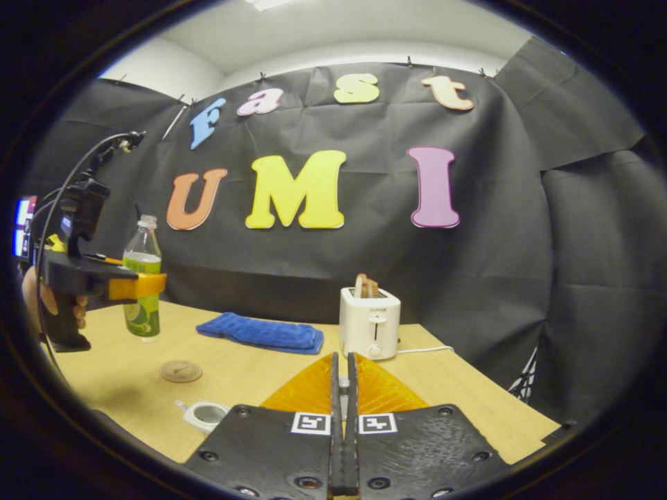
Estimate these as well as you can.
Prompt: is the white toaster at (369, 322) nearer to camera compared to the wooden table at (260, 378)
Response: No.

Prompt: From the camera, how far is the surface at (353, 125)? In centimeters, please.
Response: Approx. 72.3 centimeters.

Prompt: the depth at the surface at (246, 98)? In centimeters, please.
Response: Approx. 85.5 centimeters.

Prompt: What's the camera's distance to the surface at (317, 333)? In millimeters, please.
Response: Approx. 588 millimeters.

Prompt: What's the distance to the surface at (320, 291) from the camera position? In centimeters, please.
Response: Approx. 67.6 centimeters.

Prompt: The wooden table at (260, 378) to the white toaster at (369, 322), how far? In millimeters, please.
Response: Approx. 258 millimeters.

